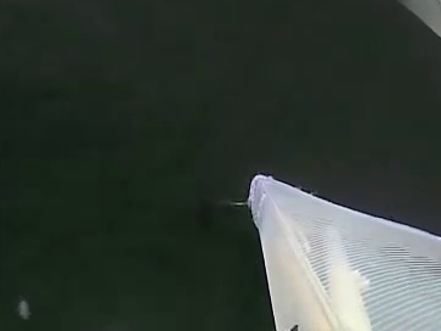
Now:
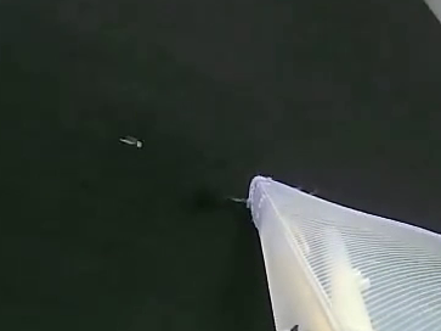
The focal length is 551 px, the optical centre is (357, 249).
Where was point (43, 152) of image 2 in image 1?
out of view
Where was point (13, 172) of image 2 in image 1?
out of view
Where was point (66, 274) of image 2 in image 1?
out of view
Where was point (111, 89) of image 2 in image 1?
out of view
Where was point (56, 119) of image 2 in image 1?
out of view
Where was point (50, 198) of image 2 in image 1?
out of view
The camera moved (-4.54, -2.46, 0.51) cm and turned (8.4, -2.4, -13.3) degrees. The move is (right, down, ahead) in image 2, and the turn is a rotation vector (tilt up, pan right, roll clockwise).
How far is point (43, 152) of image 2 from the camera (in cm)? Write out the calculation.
Match in image 1: out of view, so can't triangulate
Depth: about 25.9 cm
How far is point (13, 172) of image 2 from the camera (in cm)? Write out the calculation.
Match in image 1: out of view, so can't triangulate
Depth: about 25.0 cm
